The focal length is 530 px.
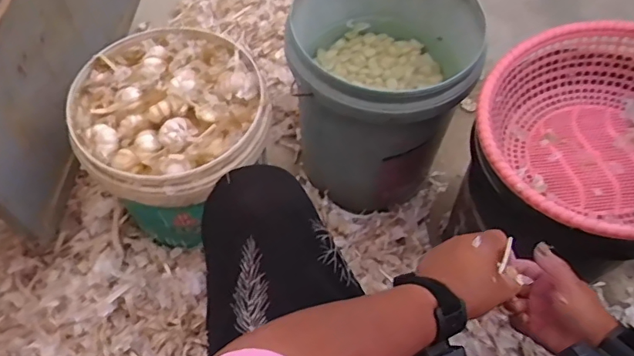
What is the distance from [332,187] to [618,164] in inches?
19.72

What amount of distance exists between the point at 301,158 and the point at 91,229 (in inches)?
17.12

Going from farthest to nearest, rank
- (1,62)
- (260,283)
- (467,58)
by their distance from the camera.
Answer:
(467,58) → (1,62) → (260,283)

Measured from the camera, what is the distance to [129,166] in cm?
73.8

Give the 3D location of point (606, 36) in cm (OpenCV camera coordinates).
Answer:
(40.6, -19.7, 76.8)

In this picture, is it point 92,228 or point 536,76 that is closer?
point 536,76

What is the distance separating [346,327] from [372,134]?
523 millimetres

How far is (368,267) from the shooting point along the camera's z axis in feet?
3.11

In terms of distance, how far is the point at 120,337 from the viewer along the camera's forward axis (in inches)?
32.04

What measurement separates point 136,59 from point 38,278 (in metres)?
0.44

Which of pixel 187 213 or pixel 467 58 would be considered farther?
pixel 467 58

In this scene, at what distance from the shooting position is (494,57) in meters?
1.29

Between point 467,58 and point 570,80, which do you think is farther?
point 467,58

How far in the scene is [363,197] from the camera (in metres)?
1.01

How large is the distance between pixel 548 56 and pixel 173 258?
0.68 metres

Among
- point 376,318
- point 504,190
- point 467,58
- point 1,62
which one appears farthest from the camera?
point 467,58

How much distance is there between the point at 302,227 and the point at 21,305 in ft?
2.18

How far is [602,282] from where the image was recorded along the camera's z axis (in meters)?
0.96

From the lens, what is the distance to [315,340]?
0.34 meters

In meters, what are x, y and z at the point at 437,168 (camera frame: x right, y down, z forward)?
(0.256, -0.019, 1.139)

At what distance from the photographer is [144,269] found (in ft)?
2.94

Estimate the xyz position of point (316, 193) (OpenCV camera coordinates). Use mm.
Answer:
(-1, 31, 1020)

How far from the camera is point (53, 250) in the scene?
994 mm
